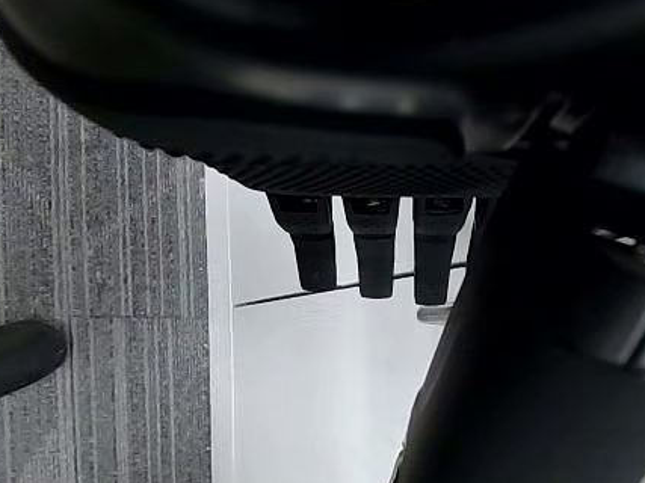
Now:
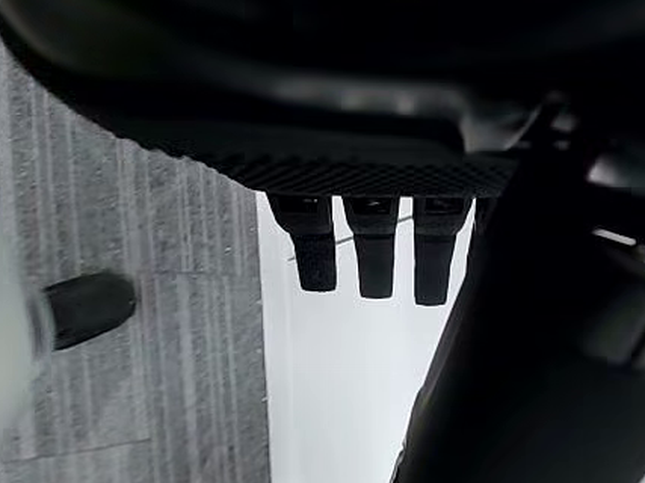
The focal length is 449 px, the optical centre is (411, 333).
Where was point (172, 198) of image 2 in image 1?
[113, 237]
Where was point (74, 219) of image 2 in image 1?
[0, 261]
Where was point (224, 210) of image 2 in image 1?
[169, 249]
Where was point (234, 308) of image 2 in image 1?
[178, 353]
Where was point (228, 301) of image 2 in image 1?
[171, 345]
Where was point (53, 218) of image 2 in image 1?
out of view
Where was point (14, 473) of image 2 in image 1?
out of view
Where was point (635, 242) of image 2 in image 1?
on the gripper
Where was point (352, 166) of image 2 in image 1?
on the gripper
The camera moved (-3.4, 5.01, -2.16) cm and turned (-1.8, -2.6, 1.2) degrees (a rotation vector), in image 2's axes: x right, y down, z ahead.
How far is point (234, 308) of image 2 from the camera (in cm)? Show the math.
In image 1: (178, 353)
Lens distortion: small
Corrected for the turn = (178, 353) rotated by (1.8, 2.6, -1.2) degrees = (204, 343)
Disparity in y = 343 - 308 = 35 px
Pixels from centre = 343 - 333 = 10 px
Depth = (focal length × move down - pixels from centre × move ahead) / disparity = (449 × 5.01 - 10 × (-2.16)) / 35 = (2249.49 - (-21.6)) / 35 = 2271.09 / 35 = 64.9 cm
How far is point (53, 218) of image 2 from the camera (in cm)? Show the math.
In image 1: out of view, so can't triangulate
Depth by eye ≈ 52.8 cm
